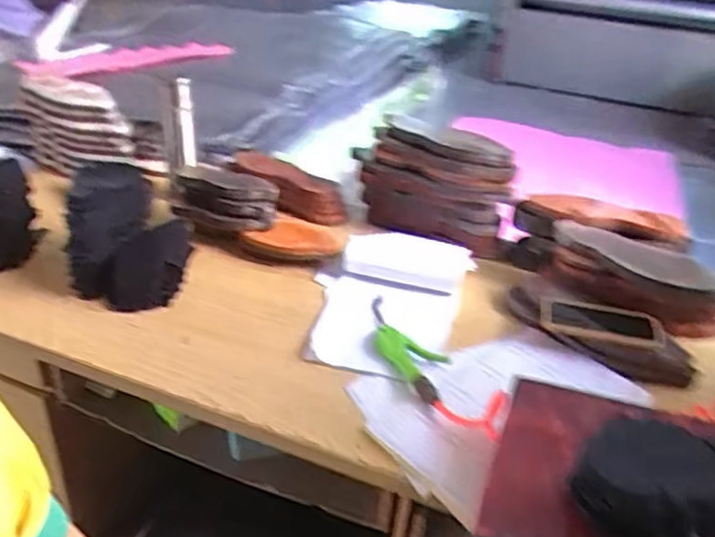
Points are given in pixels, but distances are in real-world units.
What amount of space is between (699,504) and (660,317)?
52.7 cm

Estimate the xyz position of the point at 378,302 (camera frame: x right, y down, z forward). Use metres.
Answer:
(0.034, 0.054, 1.020)

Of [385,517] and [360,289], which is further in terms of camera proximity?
[360,289]

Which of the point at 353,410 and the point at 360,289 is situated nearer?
the point at 353,410

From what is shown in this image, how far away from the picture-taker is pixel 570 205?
1124 mm

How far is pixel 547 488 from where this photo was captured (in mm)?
633

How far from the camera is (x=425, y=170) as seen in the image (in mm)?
1159

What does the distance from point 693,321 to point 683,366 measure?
0.124 meters

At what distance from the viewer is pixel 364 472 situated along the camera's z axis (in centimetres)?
73.1

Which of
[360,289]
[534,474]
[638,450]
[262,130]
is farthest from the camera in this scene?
[262,130]

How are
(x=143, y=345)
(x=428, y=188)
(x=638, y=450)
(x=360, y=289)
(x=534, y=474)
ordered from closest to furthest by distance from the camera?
(x=638, y=450)
(x=534, y=474)
(x=143, y=345)
(x=360, y=289)
(x=428, y=188)

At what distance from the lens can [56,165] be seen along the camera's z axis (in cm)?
137.2

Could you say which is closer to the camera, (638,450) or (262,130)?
(638,450)

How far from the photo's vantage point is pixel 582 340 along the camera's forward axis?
2.916ft

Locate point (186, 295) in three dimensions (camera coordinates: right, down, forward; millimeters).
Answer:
(-269, 43, 1002)

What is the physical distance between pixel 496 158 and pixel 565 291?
0.844 ft

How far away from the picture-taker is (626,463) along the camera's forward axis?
55.0 centimetres

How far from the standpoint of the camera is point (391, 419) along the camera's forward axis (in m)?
0.793

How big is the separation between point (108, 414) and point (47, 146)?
67.8 centimetres

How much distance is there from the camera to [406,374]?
2.804ft

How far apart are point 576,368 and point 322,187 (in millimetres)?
616

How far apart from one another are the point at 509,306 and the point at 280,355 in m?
0.381

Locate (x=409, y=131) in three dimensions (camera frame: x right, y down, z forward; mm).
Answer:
(94, -250, 1160)
